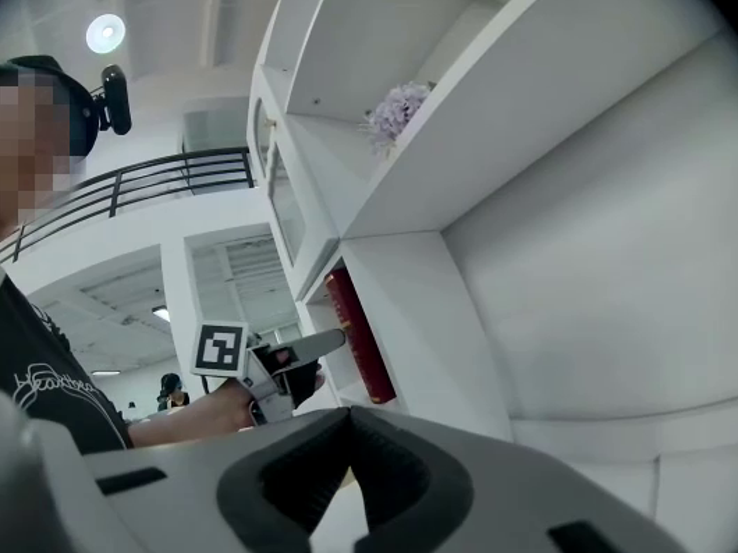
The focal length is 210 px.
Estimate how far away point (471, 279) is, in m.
0.371
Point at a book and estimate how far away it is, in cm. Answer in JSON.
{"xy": [364, 337], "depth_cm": 31.7}
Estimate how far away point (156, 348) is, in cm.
313.8
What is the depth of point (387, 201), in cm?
23.1
